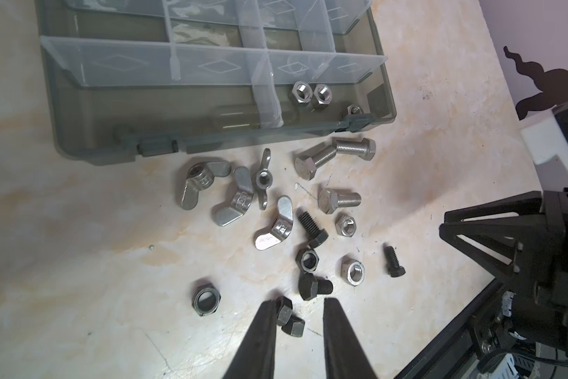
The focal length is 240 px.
The planar move that aligns the end effector with the open organizer case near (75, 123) is 15.8 cm to the left and 4.6 cm up.
The open organizer case lies at roughly 17.0 cm from the camera.
